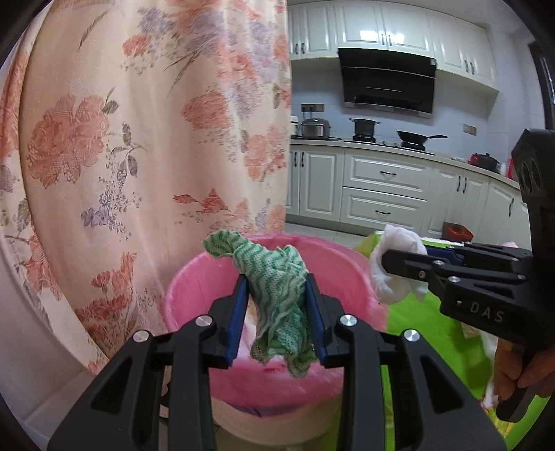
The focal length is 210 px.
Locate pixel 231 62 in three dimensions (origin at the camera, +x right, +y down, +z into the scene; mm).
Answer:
(-90, -332, 326)

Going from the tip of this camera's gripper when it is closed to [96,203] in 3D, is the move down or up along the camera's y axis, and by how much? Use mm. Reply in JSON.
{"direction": "up", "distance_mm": 61}

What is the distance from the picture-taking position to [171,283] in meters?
0.226

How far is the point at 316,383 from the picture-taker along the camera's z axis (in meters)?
0.124

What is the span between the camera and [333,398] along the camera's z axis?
6.63 inches

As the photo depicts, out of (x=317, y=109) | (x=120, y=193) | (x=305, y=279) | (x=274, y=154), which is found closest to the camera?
(x=305, y=279)

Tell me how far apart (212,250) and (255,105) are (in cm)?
41.7

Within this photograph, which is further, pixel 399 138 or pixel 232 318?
pixel 399 138

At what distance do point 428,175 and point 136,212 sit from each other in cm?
178.7

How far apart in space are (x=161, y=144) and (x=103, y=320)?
252 millimetres

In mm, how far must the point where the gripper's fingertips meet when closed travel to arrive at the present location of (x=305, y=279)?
24

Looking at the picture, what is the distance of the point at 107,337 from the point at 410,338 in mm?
299

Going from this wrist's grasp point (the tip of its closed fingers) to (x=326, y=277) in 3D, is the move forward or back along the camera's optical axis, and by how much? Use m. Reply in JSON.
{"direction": "forward", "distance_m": 0.177}

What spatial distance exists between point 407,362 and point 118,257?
273 mm

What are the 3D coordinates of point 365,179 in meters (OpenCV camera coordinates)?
(0.712, -0.393, 1.582)

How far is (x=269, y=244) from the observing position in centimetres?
33.7

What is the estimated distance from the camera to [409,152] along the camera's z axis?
132.2 cm

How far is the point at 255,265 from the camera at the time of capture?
0.378ft

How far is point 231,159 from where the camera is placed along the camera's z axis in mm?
351

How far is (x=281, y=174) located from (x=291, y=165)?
1264 mm

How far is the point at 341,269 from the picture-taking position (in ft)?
0.916

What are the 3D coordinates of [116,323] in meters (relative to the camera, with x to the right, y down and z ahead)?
(-0.195, 0.116, 0.187)

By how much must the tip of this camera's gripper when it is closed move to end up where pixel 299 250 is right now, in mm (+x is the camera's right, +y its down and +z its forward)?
(35, 0, 199)

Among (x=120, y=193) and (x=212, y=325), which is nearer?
(x=212, y=325)

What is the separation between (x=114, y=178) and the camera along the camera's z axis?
194 millimetres

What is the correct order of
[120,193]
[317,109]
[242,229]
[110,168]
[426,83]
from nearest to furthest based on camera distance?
1. [110,168]
2. [120,193]
3. [242,229]
4. [426,83]
5. [317,109]
